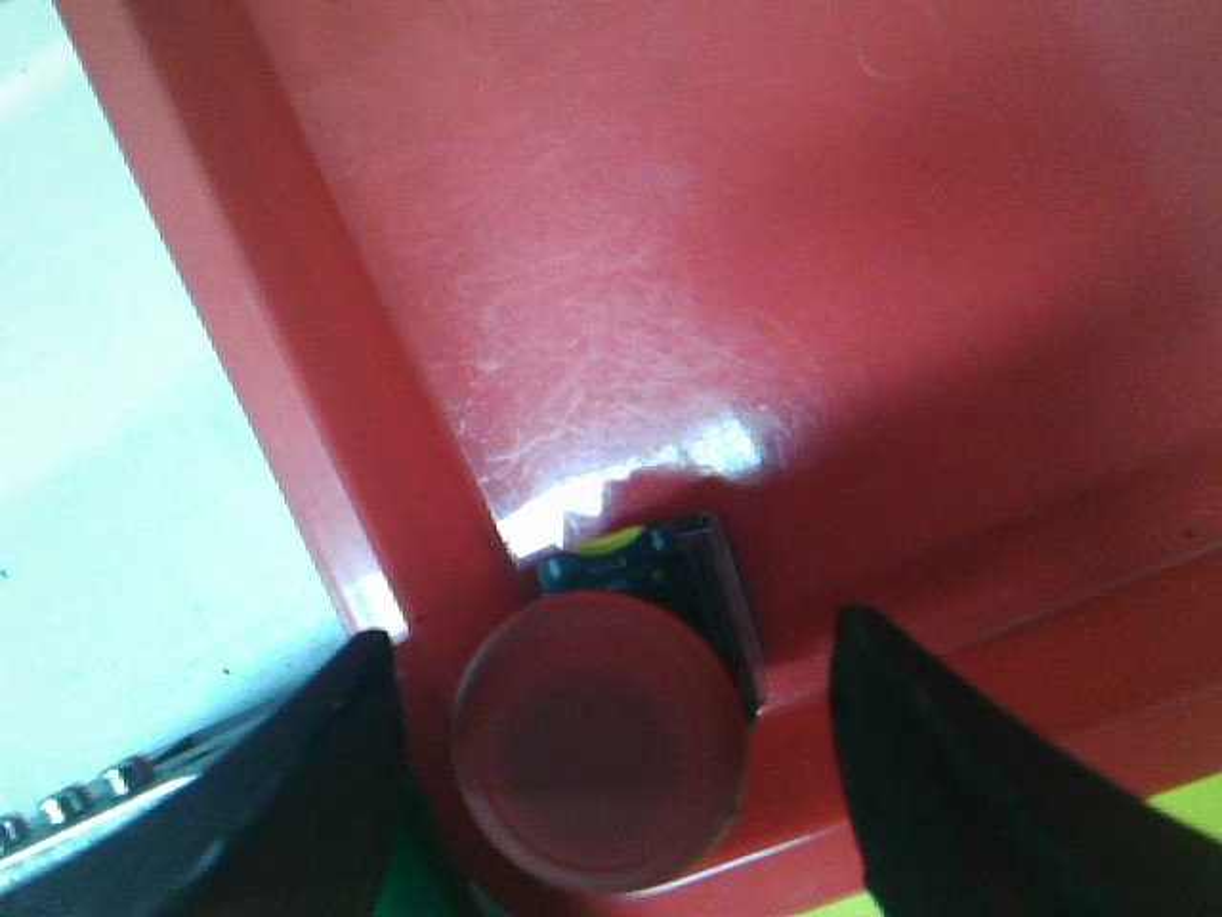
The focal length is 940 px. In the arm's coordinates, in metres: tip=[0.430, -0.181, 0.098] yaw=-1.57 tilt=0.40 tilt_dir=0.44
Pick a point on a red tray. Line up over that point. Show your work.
Red tray: pixel (850, 276)
Where the gripper would land: (629, 694)
Gap right in the image ≈ 0.032 m
Gap up in the image ≈ 0.062 m
Image right, in the arm's axes = (cos(yaw), sin(yaw)) = (cos(-1.57), sin(-1.57)) = (0.001, -1.000)
Image up, in the arm's axes = (-sin(yaw), cos(yaw)) = (1.000, 0.001)
Move = gap right × image right + gap up × image up = 0.032 × (0.001, -1.000) + 0.062 × (1.000, 0.001) = (0.062, -0.032) m
Goal = tip + move = (0.430, -0.181) + (0.062, -0.032) = (0.492, -0.213) m
Distance to move = √(0.062² + (-0.032)²) = 0.070 m
Lined up before the move (within 0.02 m)? 0.070 ≥ 0.02, so no
